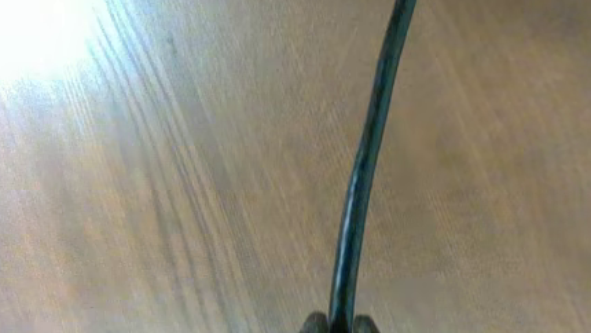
[request] camera to the spot at pixel x=279, y=175 distance pls
(Unit: cm) Roughly is fine.
[reply] 23 cm
[request] Distance of the spot at pixel x=10, y=194 from camera < 12 cm? Yes or no?
[reply] no
[request] What's the camera's distance to the spot at pixel x=444, y=123? (Unit: cm) Roughly is fine.
[reply] 21 cm
[request] Where along the depth axis is the spot at pixel x=356, y=110, counting from the camera? (Unit: cm) Roughly is fine.
[reply] 22 cm
[request] Report the depth value at the spot at pixel x=4, y=208. (Unit: cm) Roughly is fine.
[reply] 27 cm
